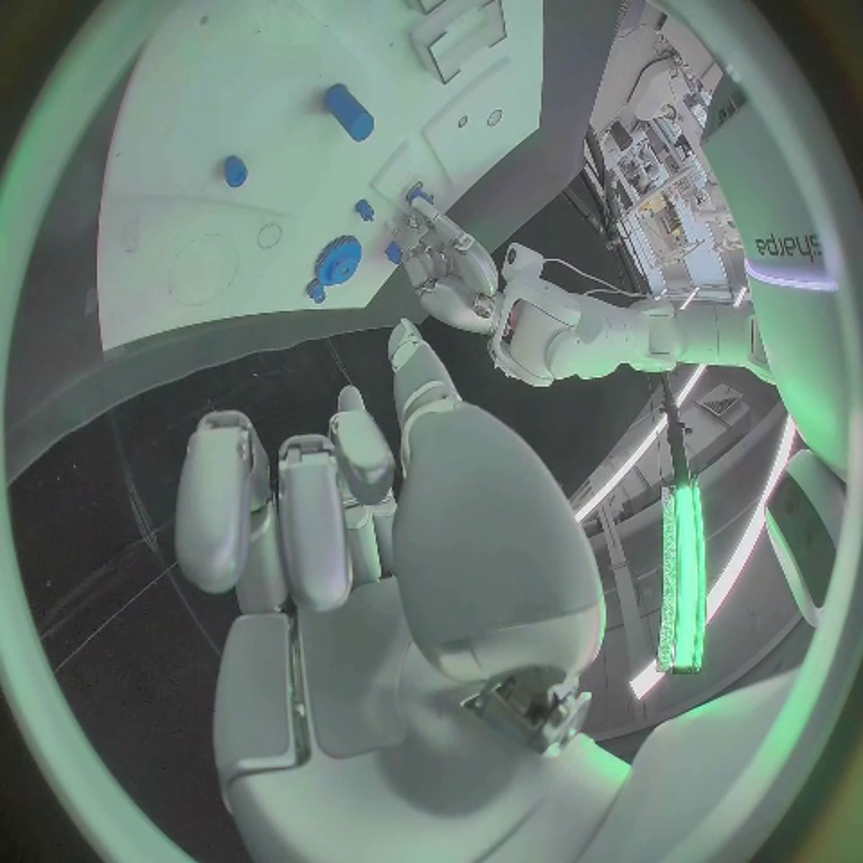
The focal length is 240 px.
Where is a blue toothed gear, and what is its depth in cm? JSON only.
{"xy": [340, 259], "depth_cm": 24.4}
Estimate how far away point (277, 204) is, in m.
0.14
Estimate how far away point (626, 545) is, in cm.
205.0
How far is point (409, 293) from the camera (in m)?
0.53
